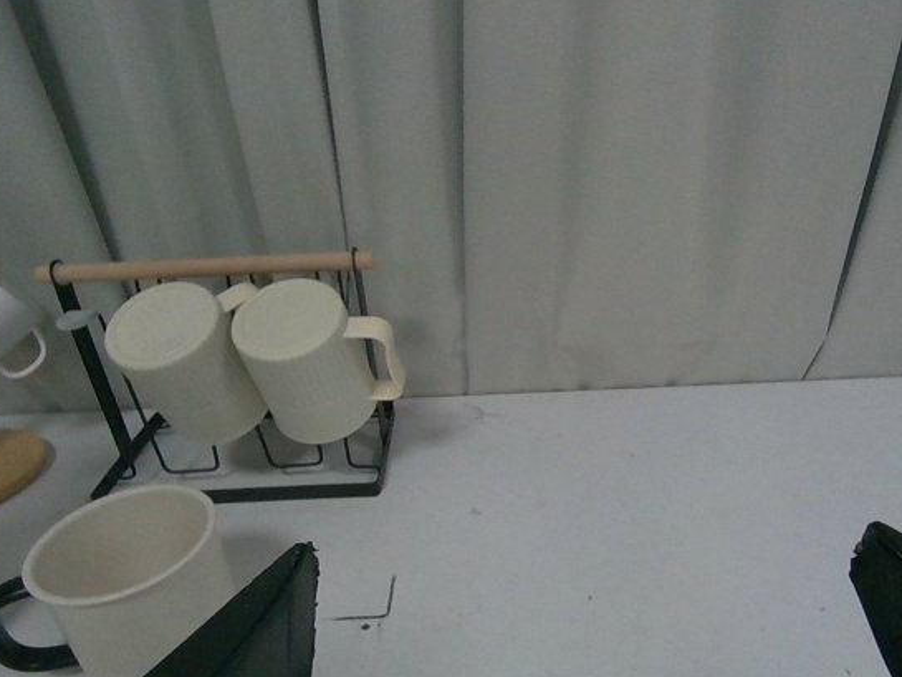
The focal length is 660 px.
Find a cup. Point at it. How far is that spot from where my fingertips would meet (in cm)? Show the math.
Where the fingertips would meet: pixel (557, 546), depth ≈ 10.0 cm
Cup: pixel (131, 613), depth ≈ 33.3 cm
Forward = object depth - fingertip depth = 33.3 - 10.0 = 23.3 cm
Right of the fingertips ≈ -19.9 cm
Down from the fingertips ≈ 8.7 cm
Distance = √(forward² + right² + down²) = √(23.3² + (-19.9)² + 8.7²) = 31.9 cm
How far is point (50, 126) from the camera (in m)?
0.493
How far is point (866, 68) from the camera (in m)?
0.480
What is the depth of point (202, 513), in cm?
38.1
